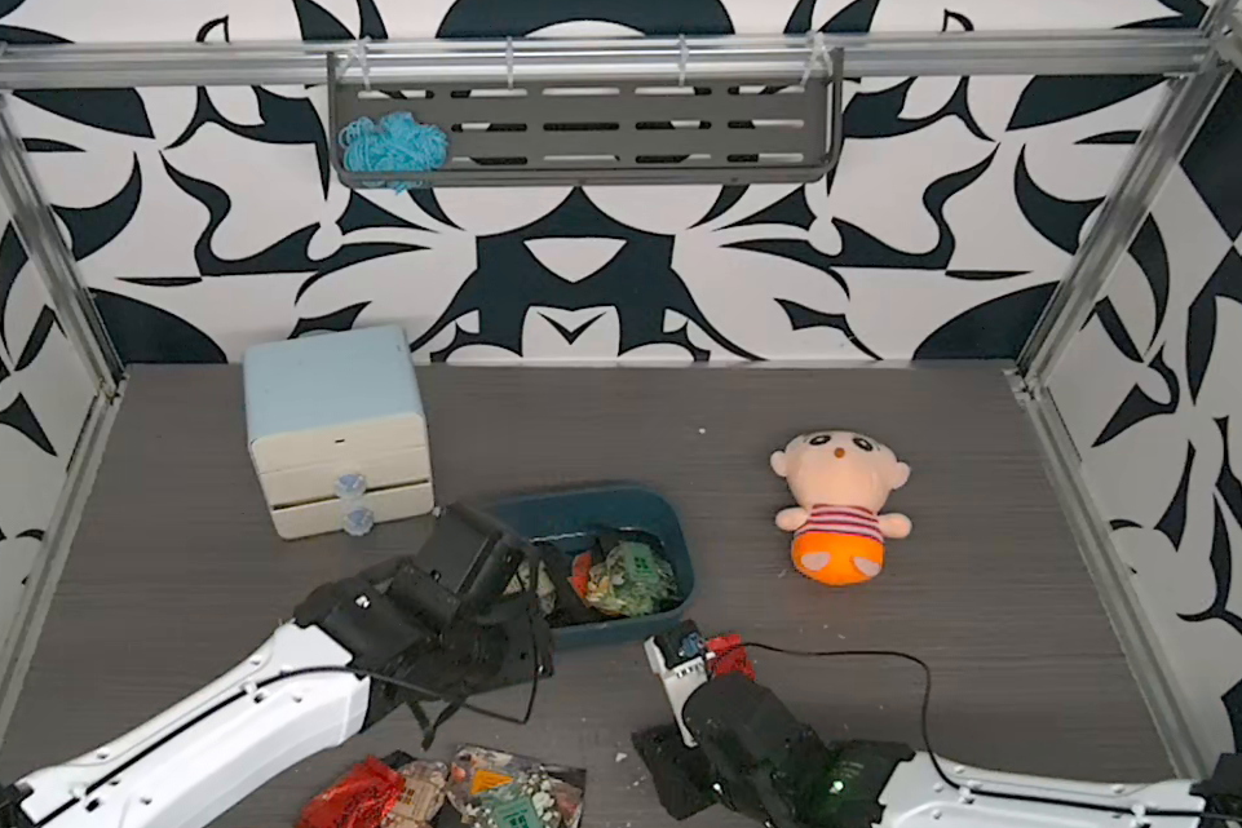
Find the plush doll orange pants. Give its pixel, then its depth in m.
(844, 481), 1.023 m
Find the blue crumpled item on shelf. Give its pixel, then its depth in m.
(394, 145), 0.920 m
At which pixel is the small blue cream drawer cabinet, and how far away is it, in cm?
(334, 419), 96.7 cm
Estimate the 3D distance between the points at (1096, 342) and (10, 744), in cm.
125.3
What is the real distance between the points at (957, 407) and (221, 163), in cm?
91.1
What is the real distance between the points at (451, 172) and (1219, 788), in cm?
76.7
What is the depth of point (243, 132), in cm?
101.3
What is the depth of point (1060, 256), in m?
1.14
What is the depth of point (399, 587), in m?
0.64
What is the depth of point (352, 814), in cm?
84.8
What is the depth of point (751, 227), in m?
1.11
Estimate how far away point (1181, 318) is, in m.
1.01
